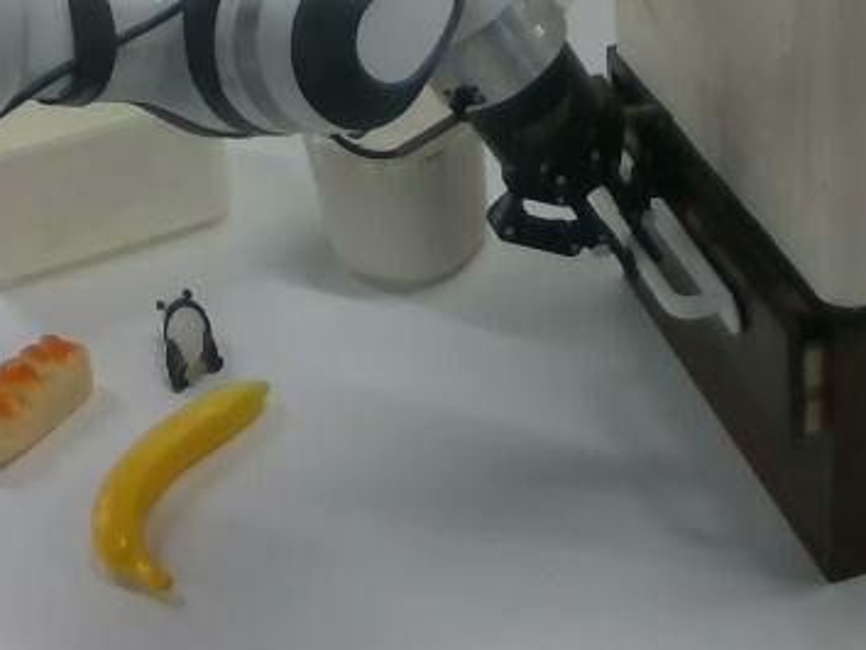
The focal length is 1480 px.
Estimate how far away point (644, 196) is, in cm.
92.6
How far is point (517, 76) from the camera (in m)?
0.819
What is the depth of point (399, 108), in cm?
75.4
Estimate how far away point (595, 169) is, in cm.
89.1
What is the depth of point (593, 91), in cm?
86.5
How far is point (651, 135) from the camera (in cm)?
90.0
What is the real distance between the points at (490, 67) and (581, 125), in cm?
7.5
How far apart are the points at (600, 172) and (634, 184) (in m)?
0.044
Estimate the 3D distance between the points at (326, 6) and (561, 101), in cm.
18.4
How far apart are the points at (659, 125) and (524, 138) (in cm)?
9.7
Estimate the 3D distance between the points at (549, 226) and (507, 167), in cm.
7.2
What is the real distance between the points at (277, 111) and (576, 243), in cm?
25.2
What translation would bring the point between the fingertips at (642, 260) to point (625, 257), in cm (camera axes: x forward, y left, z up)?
-1.9, 1.4, 0.2
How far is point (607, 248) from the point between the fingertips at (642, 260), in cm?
3.4
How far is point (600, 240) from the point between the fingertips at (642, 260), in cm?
4.7
